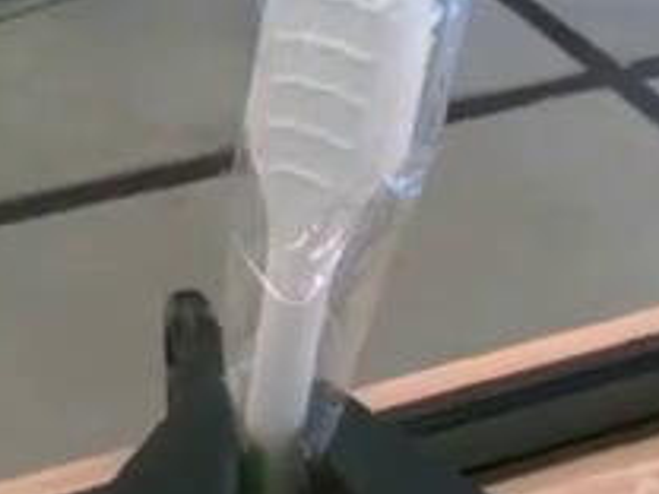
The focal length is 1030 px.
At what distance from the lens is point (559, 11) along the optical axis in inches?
99.94

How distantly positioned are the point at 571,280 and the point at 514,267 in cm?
9.2

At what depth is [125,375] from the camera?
1.56 m

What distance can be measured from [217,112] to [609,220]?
81.8cm

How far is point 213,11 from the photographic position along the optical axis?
255.9cm

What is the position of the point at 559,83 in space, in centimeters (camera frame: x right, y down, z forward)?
(47.4, -34.5, 226.1)

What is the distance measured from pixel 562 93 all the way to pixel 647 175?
317mm

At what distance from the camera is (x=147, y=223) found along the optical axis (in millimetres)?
1869

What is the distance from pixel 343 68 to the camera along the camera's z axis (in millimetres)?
76

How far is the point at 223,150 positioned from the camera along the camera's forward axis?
6.774 ft

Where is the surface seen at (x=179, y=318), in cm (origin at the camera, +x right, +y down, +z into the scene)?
(-4.2, 1.9, 27.8)

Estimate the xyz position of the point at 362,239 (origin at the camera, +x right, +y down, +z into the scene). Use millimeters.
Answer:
(2, -1, 82)

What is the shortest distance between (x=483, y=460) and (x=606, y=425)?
0.120 feet

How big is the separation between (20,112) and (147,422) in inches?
38.54

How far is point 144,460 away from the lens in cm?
8.3

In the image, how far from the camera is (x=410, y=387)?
0.959 feet

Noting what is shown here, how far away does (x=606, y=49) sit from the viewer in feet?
7.79

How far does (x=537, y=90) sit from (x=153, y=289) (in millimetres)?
976
